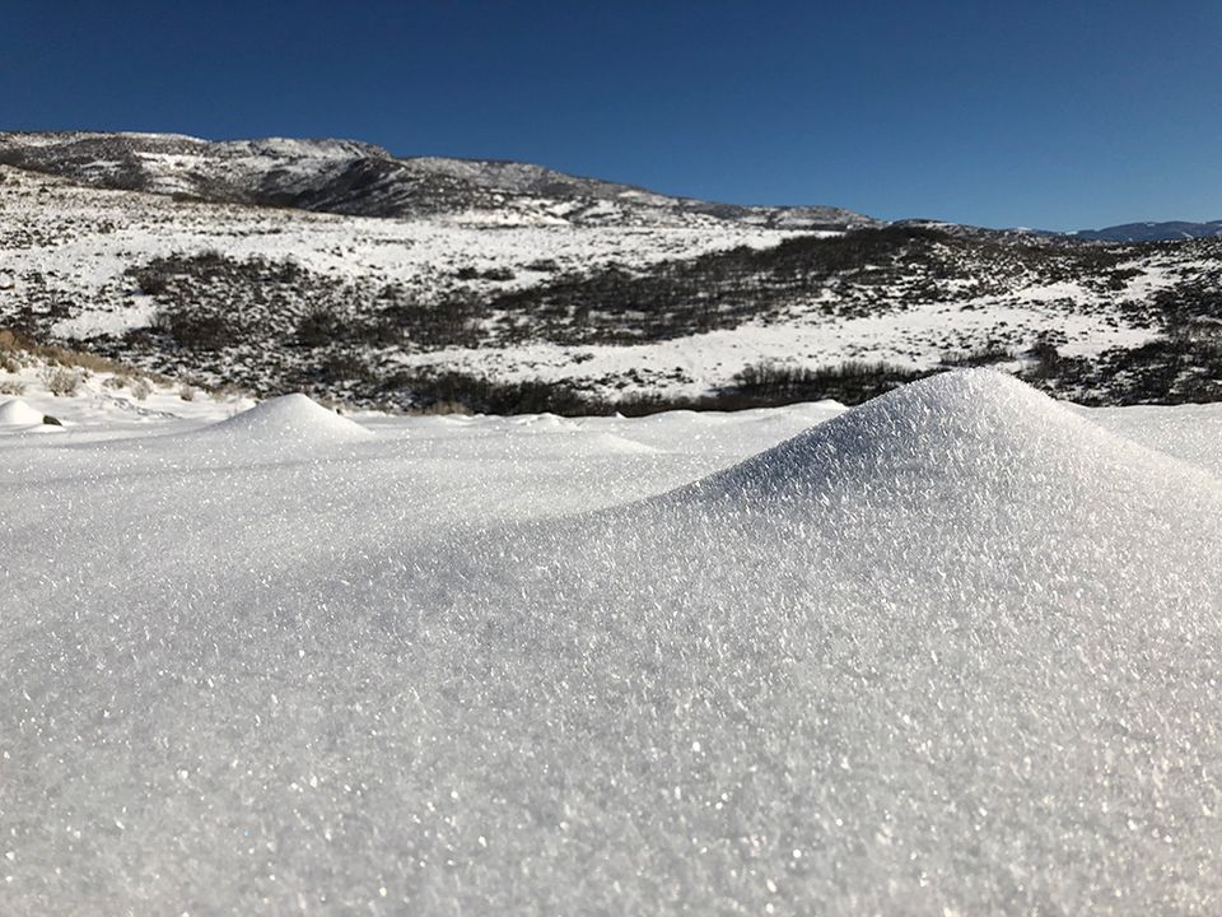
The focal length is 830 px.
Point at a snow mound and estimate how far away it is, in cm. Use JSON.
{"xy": [941, 446], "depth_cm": 51.5}
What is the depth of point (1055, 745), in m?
0.35
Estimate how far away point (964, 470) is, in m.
0.50
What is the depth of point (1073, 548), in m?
0.43
